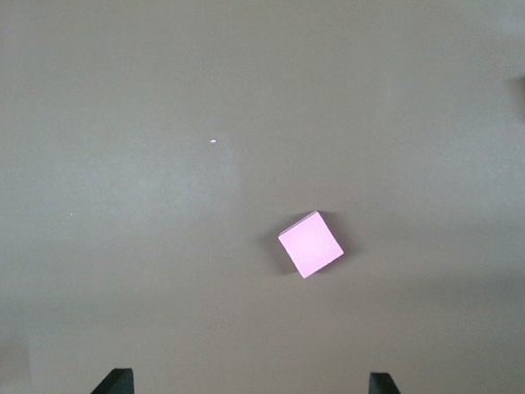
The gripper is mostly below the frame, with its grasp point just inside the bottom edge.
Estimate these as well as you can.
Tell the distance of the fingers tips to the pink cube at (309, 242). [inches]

13.5 inches

